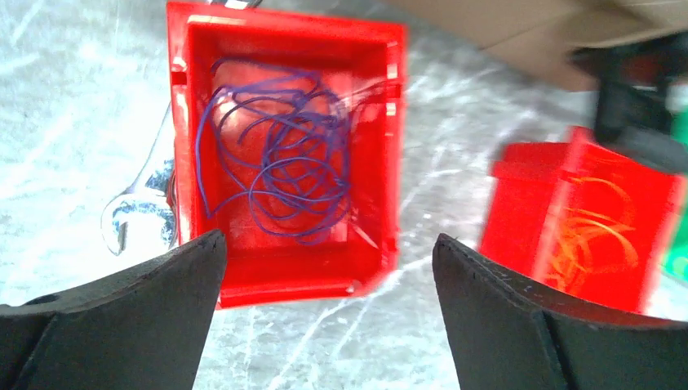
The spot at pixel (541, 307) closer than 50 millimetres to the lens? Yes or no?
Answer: No
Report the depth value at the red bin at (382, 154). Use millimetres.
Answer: The distance from the camera to the red bin at (382, 154) is 205 millimetres.
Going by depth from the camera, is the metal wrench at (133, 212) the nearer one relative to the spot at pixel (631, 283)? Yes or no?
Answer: Yes
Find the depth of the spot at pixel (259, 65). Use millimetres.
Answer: The z-distance from the camera to the spot at pixel (259, 65) is 245 millimetres.
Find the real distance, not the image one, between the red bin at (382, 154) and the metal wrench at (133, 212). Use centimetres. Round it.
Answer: The red bin at (382, 154) and the metal wrench at (133, 212) sit about 17 centimetres from each other.
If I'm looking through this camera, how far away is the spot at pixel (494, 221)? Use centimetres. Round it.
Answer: The z-distance from the camera to the spot at pixel (494, 221) is 31 centimetres.
